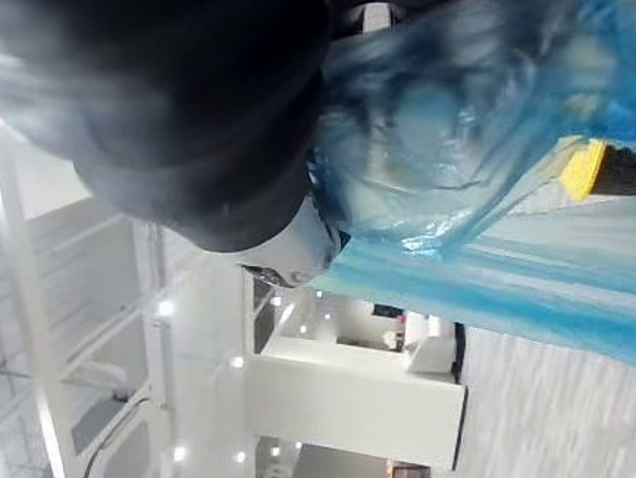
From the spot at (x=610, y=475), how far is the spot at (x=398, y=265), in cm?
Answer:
About 193.4 cm.
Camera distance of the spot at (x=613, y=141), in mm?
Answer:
About 79 mm.
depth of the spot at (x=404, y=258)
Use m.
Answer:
About 0.119 m.
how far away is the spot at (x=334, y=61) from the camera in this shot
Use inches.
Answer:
About 2.9 in.
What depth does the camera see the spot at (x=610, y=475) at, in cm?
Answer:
About 154.3 cm.
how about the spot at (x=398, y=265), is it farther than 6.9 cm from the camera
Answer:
Yes.
